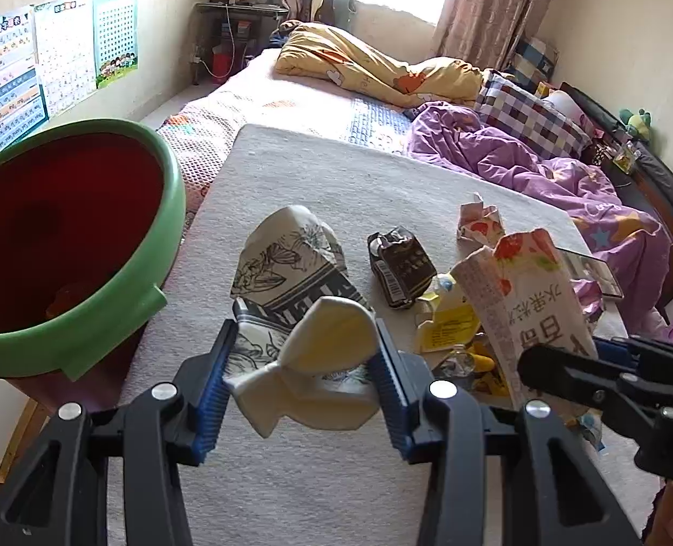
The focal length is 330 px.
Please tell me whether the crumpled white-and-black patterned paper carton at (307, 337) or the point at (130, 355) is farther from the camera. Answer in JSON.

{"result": "point at (130, 355)"}

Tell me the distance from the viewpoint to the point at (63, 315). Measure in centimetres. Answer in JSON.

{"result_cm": 11.9}

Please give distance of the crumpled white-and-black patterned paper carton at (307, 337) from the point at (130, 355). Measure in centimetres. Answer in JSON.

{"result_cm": 16.0}

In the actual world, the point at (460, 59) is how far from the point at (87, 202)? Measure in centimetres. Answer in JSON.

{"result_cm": 286.3}

